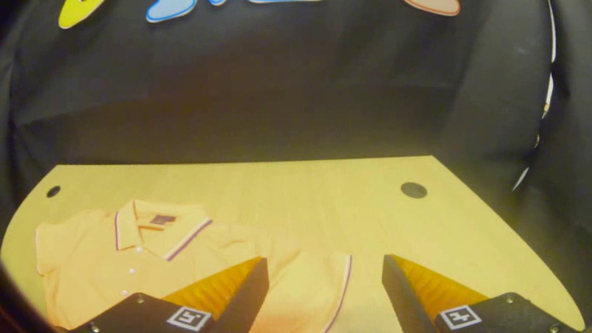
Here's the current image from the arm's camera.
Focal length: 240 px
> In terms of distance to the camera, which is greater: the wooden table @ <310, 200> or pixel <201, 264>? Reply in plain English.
The wooden table @ <310, 200> is the more distant one.
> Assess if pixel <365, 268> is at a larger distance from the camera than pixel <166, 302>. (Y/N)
Y
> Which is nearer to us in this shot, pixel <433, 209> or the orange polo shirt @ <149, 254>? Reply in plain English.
The orange polo shirt @ <149, 254>.
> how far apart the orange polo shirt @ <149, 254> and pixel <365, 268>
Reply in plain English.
I get 11.2 inches.
